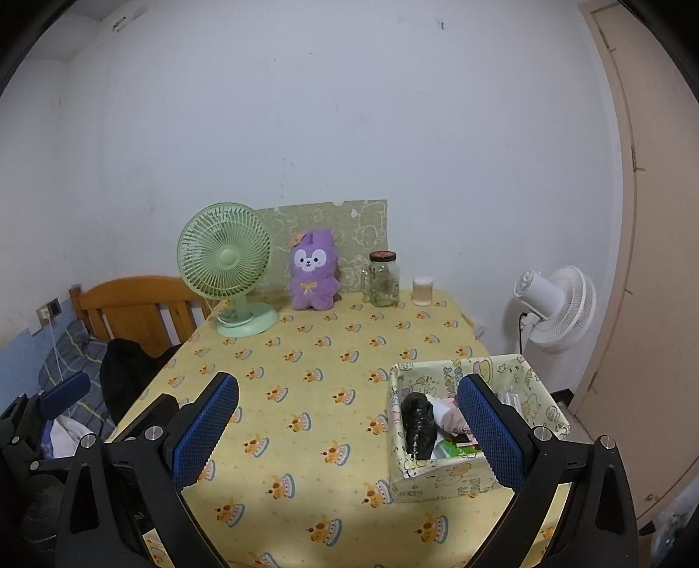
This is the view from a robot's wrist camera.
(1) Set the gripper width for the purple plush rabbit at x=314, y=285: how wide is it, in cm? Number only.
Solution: 12.4
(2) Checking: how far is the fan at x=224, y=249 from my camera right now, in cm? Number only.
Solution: 50.3
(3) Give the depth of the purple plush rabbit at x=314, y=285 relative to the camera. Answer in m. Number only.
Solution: 0.716
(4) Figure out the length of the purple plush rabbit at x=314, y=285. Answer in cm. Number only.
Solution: 22.1
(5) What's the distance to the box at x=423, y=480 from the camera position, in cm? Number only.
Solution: 20.6
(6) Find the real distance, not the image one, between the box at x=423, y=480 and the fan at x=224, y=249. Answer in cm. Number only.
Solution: 51.7
